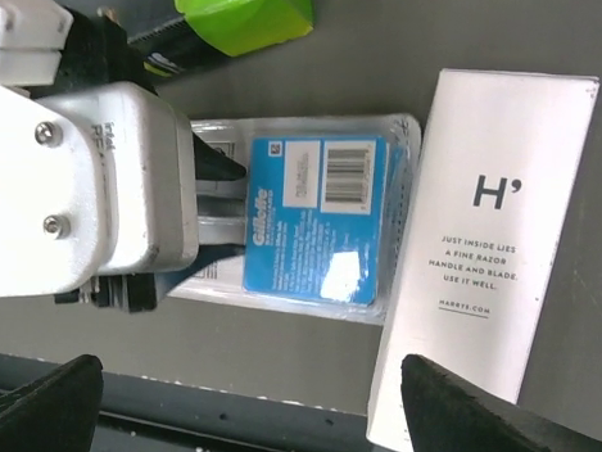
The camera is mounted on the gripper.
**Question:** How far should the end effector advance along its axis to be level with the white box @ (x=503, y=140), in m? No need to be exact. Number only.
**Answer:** 0.09

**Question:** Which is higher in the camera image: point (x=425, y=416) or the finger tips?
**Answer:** the finger tips

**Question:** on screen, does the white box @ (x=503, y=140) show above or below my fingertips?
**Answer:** above

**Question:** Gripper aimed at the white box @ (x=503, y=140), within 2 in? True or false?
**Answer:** false

